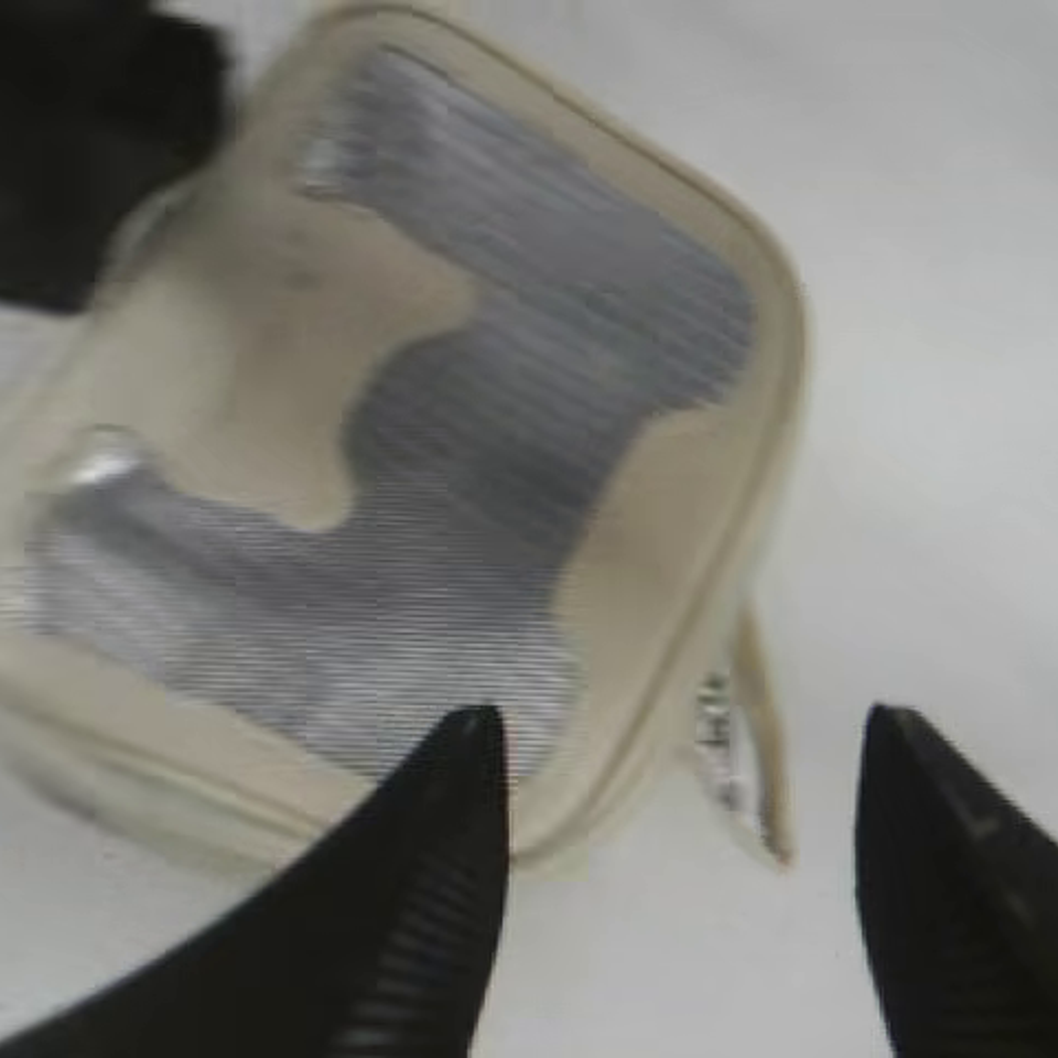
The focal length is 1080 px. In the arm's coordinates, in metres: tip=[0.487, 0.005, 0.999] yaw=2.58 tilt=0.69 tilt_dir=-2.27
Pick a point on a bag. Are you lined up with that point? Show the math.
Bag: at (395, 488)
Spot straight below the gripper: (618, 827)
Offset right in the picture: about -0.048 m
Offset up in the picture: about 0.067 m
Picture right, in the arm's axes = (cos(yaw), sin(yaw)) = (cos(2.58), sin(2.58)) = (-0.846, 0.533)
Picture up, in the arm's axes = (-sin(yaw), cos(yaw)) = (-0.533, -0.846)
Move = offset right * picture right + offset up * picture up = -0.048 * (-0.846, 0.533) + 0.067 * (-0.533, -0.846) = (0.005, -0.082) m
New position = tip + move = (0.487, 0.005) + (0.005, -0.082) = (0.492, -0.077) m
Distance to move = sqrt(0.005^2 + (-0.082)^2) = 0.082 m
Lined up (within 0.02 m)? 0.082 >= 0.02, so no
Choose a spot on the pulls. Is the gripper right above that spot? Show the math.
Pulls: at (717, 728)
Spot straight below the gripper: (618, 827)
Offset right in the picture: about 0.044 m
Offset up in the picture: about 0.034 m
Picture right, in the arm's axes = (cos(yaw), sin(yaw)) = (cos(2.58), sin(2.58)) = (-0.846, 0.533)
Picture up, in the arm's axes = (-sin(yaw), cos(yaw)) = (-0.533, -0.846)
Move = offset right * picture right + offset up * picture up = 0.044 * (-0.846, 0.533) + 0.034 * (-0.533, -0.846) = (-0.055, -0.005) m
New position = tip + move = (0.487, 0.005) + (-0.055, -0.005) = (0.432, 0.000) m
Distance to move = sqrt((-0.055)^2 + (-0.005)^2) = 0.055 m
Lined up (within 0.02 m)? 0.055 >= 0.02, so no
